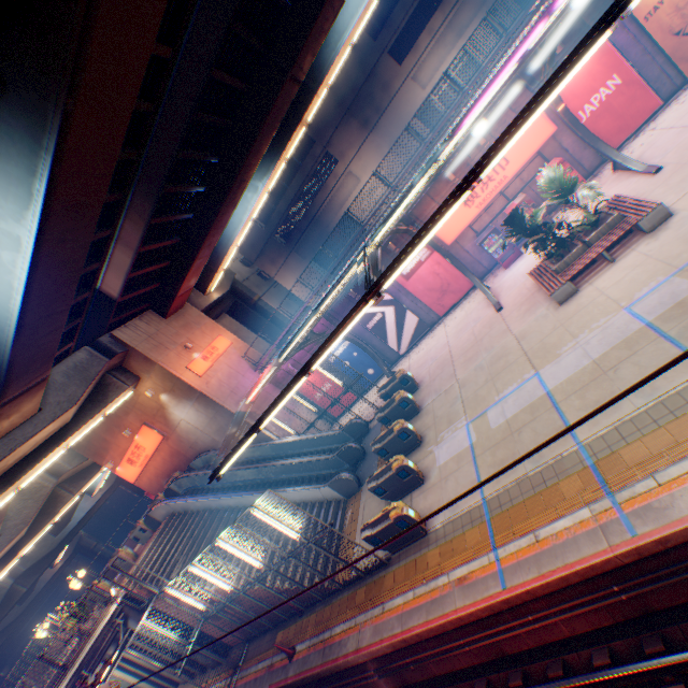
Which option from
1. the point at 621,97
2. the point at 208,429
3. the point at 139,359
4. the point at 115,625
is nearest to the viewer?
the point at 621,97

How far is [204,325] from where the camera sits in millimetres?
25000

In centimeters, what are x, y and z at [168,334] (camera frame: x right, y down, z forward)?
(-1138, -59, 2228)

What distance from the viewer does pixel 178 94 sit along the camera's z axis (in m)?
13.6

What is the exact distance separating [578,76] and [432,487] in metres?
17.9

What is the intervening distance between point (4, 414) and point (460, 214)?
21.6 meters

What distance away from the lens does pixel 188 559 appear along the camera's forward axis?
53.5 ft

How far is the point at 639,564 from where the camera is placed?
6.58 metres

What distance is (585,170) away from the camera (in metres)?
16.2

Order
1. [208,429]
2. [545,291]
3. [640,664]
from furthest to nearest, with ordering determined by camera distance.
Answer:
[208,429] > [545,291] > [640,664]

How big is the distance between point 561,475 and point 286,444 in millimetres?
15847

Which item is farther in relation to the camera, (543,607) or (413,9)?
(413,9)

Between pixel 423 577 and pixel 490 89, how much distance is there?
1242 centimetres

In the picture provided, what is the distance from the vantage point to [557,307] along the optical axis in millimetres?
12438

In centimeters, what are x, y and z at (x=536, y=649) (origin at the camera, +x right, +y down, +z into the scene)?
(442, 700, 788)

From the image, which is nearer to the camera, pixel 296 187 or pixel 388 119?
pixel 388 119

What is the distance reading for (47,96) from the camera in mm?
7234

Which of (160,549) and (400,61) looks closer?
(160,549)

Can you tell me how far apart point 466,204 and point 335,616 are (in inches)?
733

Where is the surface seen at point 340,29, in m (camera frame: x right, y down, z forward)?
(-0.21, -17.17, 18.78)

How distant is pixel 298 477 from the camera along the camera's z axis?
1953 centimetres

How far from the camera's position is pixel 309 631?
12.9 metres

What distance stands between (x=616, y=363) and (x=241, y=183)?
18.8 meters
